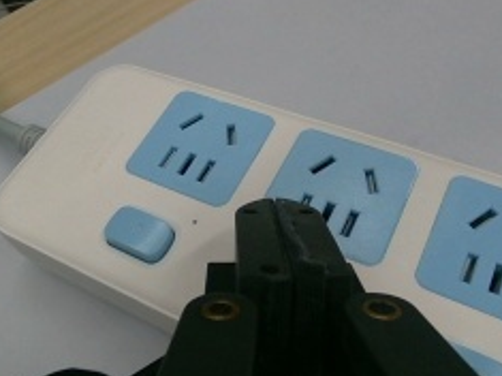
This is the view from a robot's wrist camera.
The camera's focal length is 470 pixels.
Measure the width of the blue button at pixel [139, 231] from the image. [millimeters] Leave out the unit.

11

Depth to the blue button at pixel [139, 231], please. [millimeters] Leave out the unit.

121

